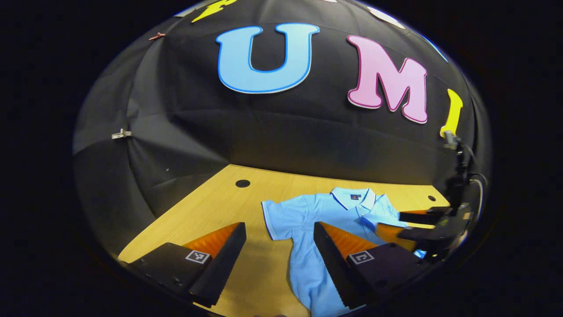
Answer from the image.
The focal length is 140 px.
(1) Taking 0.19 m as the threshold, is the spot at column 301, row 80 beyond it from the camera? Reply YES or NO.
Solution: YES
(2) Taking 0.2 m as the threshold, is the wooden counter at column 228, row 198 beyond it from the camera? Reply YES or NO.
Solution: YES
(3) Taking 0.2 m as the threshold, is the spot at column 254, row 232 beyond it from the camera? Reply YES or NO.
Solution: YES
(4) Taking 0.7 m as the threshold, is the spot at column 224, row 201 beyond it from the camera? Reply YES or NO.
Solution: NO
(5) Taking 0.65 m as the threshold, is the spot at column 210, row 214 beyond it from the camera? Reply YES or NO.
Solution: NO
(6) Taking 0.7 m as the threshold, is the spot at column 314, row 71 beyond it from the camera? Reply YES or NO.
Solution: NO
